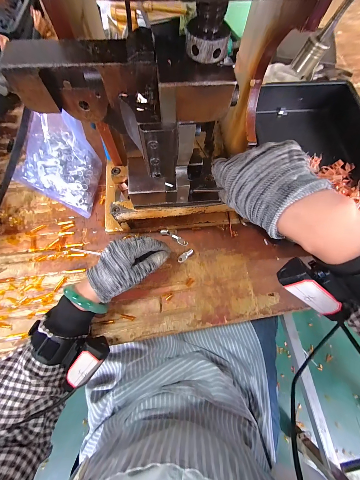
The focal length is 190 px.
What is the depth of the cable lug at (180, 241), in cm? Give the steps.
Opposite edges: (172, 234), (187, 246)
Real size: about 3.5 cm
Size in pixels = sqrt((187 - 172)^2 + (246 - 234)^2) = 19 px
Depth = focal length * real size / size in pixels = 190 * 3.5 / 19 = 35.0 cm
